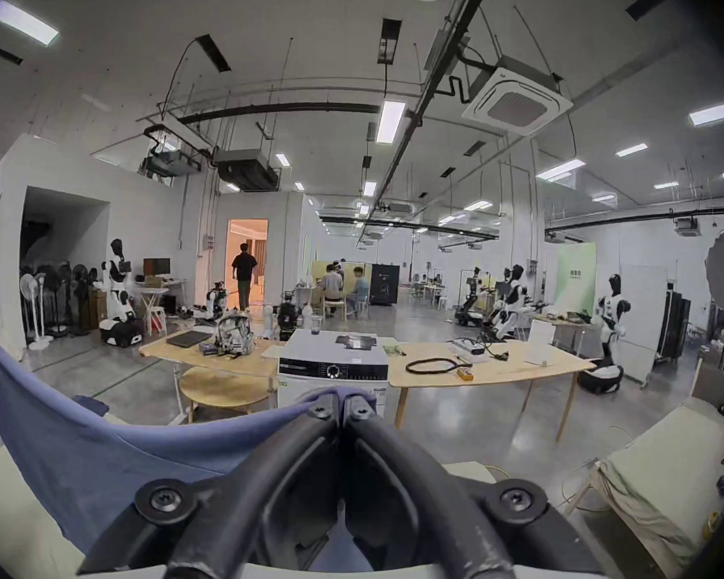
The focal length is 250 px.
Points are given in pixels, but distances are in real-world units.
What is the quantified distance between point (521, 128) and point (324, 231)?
6.449 metres

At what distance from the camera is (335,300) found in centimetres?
586.0

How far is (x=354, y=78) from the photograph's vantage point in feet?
12.208

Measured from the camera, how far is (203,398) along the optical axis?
131.6cm

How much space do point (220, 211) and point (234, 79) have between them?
3.362 meters

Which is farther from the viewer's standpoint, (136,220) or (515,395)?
(136,220)

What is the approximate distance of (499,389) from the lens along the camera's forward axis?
2.704m

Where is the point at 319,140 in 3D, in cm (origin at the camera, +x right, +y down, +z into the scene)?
(-121.2, -452.9, 672.6)

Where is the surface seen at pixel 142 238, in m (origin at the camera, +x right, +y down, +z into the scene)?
(-4.579, -1.087, 3.847)

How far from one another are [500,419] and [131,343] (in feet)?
15.481

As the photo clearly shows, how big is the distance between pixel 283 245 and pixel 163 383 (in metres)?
4.493

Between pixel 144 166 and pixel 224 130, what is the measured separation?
7.023 feet

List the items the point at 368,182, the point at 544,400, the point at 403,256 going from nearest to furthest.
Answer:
1. the point at 544,400
2. the point at 368,182
3. the point at 403,256

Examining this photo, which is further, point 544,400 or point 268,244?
point 268,244

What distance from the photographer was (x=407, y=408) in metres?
2.379

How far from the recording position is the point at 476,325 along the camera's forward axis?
601.5 cm

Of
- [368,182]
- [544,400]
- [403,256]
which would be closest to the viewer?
[544,400]

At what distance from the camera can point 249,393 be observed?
1.510m

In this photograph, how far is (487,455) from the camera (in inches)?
61.33

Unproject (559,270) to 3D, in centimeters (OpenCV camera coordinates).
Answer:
(392.4, -36.2, 402.7)

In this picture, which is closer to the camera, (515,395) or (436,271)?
(515,395)

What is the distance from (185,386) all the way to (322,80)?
5.402m

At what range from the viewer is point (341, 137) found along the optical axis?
21.327 feet
